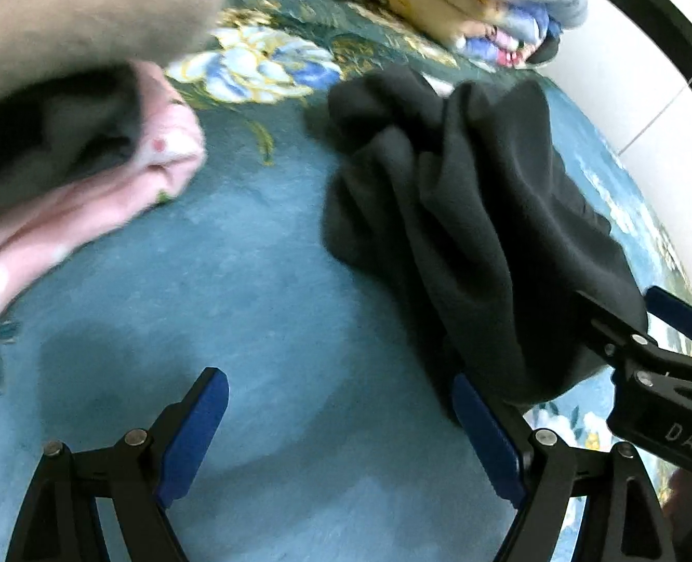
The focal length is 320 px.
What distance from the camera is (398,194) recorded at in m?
0.165

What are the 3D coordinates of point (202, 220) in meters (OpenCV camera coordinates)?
(-0.087, -0.037, 0.179)

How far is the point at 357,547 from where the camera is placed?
0.122 m

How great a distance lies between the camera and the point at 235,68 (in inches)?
10.35

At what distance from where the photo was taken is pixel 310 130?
247mm

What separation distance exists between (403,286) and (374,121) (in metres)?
0.117

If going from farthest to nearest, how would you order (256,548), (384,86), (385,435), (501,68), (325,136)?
(501,68) → (325,136) → (384,86) → (385,435) → (256,548)

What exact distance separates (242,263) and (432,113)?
0.146 metres

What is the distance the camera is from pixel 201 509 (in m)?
0.110

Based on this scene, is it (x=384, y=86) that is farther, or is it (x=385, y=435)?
(x=384, y=86)

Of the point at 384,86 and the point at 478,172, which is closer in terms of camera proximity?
the point at 478,172

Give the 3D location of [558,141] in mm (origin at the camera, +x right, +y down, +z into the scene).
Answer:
(430, -282, 494)

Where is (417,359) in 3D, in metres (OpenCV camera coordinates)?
(0.043, 0.047, 0.184)

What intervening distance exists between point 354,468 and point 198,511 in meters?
0.082

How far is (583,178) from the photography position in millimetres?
454

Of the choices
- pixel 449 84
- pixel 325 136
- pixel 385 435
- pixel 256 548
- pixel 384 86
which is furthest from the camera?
pixel 449 84

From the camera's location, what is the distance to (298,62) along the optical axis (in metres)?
0.301

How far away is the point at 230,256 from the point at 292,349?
0.209 feet

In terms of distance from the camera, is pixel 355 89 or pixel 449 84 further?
pixel 449 84

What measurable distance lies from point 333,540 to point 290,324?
0.119 meters

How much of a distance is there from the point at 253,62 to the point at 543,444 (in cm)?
38.3

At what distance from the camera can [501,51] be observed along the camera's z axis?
56.9 centimetres

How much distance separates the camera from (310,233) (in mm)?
200
